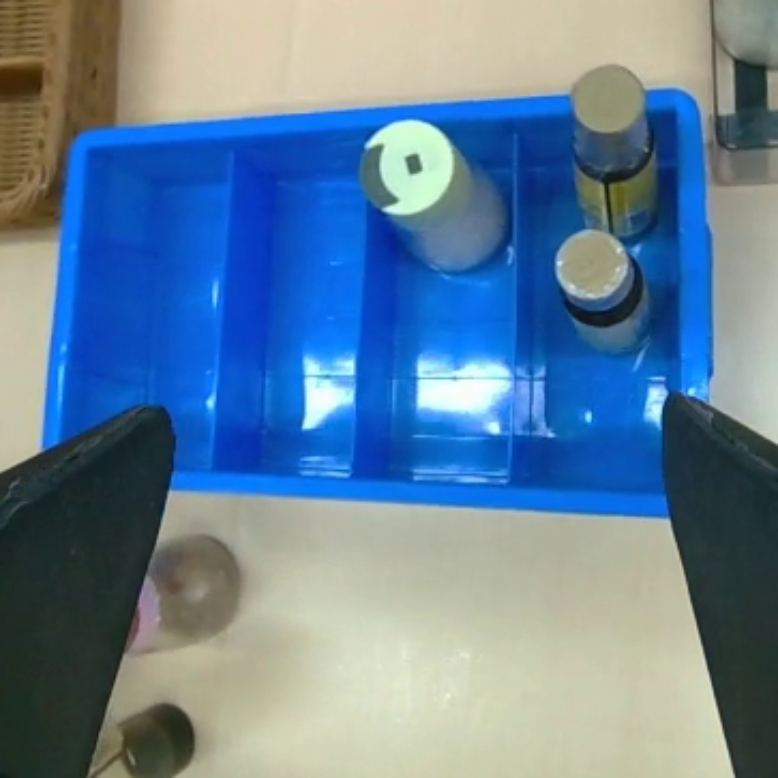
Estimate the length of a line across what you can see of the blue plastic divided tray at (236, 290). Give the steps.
Real span: about 19.5 cm
Edge pixels: (372, 499), (393, 107)
Apparent span = sqrt((393 - 372)^2 + (499 - 107)^2) = 393 px
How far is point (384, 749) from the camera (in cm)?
47.2
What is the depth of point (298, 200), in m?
0.53
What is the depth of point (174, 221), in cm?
55.0
